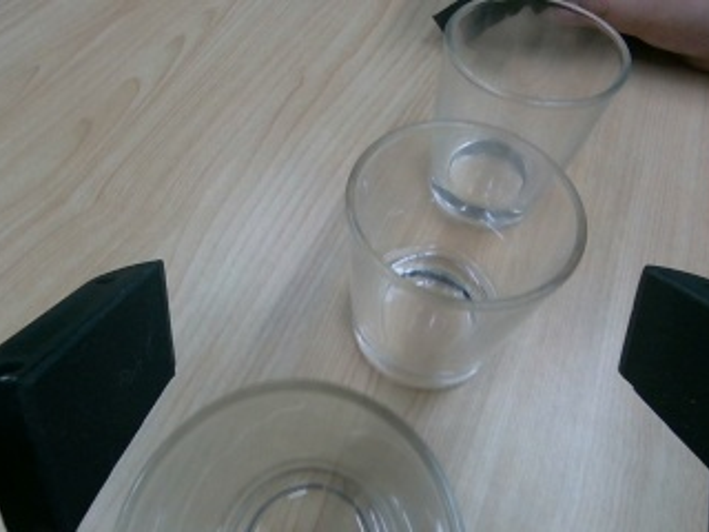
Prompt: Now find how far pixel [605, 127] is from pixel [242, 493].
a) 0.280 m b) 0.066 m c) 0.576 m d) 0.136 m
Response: a)

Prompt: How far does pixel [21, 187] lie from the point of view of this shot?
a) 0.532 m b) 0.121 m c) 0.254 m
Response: c)

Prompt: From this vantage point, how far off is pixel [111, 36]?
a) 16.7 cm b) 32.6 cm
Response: b)

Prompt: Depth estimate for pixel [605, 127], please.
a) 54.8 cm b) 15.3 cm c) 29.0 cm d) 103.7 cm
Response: c)

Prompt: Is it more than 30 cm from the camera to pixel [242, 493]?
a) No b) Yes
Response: a)

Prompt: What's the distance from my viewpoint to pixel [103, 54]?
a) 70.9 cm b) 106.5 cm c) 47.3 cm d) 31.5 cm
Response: d)

